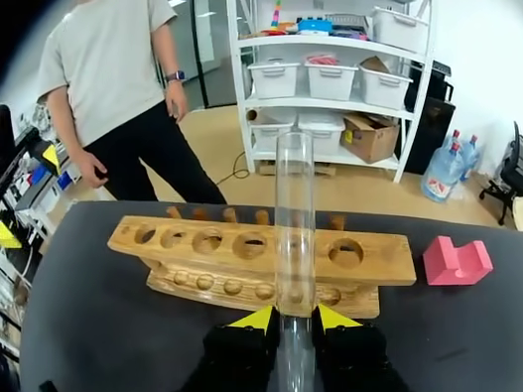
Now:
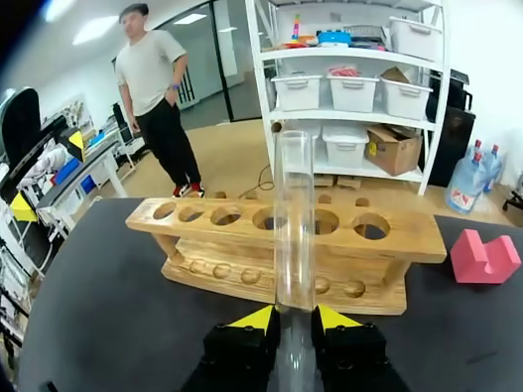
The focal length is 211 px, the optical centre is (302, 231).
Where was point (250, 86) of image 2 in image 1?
[226, 72]
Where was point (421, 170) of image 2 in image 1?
[397, 158]
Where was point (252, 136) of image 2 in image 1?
[227, 123]
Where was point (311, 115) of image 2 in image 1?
[287, 103]
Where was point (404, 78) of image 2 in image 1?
[384, 68]
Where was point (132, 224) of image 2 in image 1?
[114, 246]
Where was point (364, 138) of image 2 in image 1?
[340, 126]
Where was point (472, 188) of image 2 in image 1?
[449, 176]
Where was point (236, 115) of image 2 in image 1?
[211, 101]
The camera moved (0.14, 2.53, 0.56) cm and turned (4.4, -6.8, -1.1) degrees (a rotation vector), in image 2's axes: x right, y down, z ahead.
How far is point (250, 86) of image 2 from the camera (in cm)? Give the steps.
In image 1: (226, 72)
Lens distortion: too large to triangulate
Depth by eye ≈ 253.9 cm
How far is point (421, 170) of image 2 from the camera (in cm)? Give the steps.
In image 1: (397, 158)
Lens distortion: too large to triangulate
Depth by eye ≈ 142.1 cm
